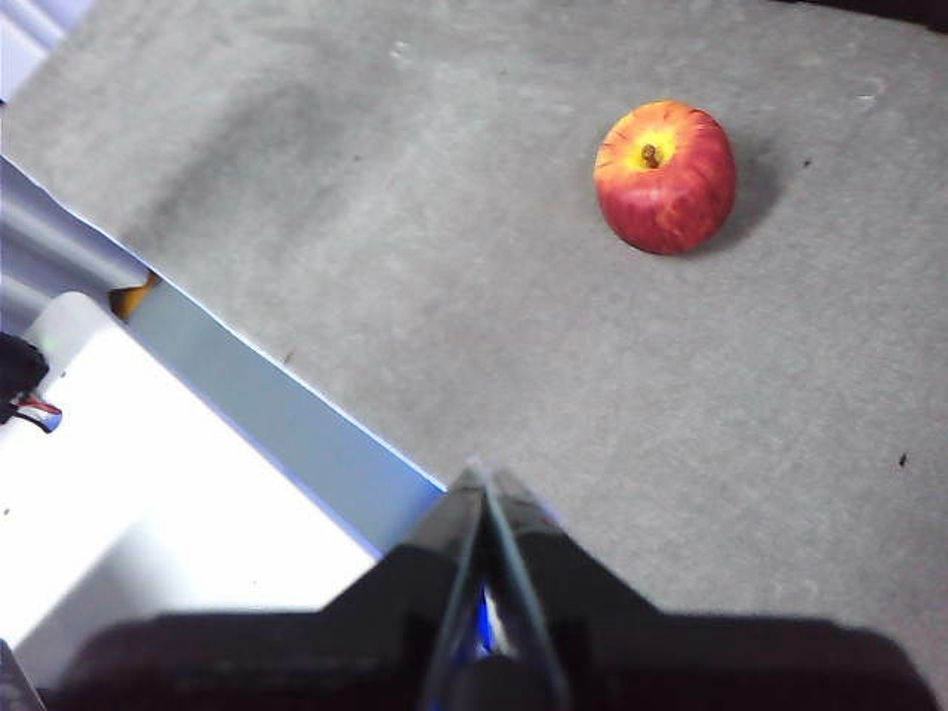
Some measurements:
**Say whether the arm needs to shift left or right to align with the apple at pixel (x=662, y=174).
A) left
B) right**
B)

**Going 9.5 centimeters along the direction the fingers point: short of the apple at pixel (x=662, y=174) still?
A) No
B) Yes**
B)

